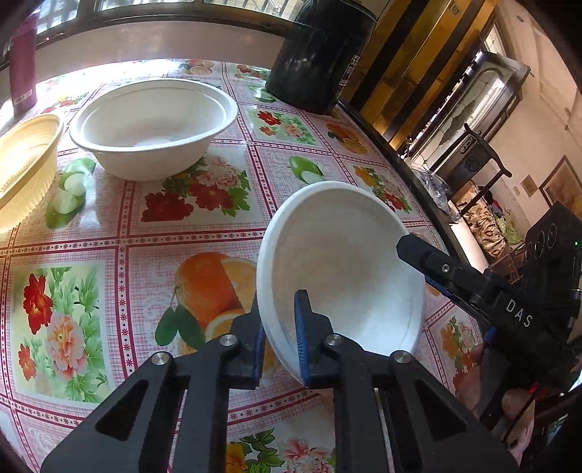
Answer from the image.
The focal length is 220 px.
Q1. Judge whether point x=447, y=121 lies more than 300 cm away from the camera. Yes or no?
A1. No.

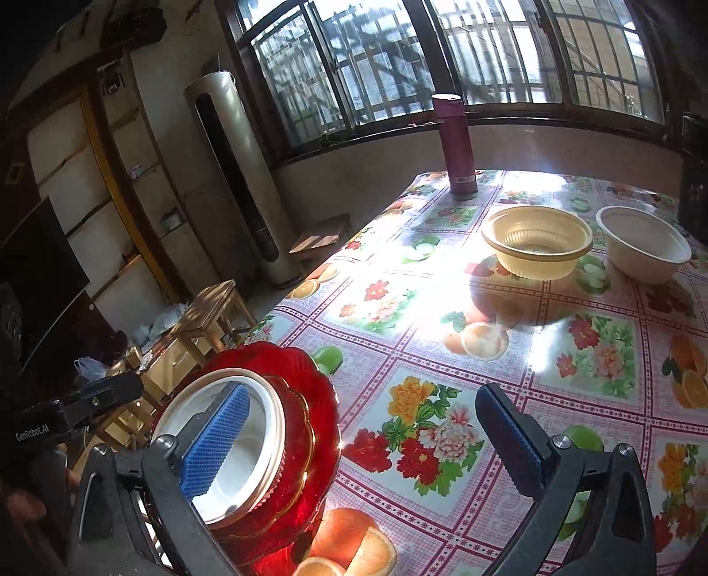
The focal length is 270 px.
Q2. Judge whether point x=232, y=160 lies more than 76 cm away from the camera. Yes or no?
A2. Yes.

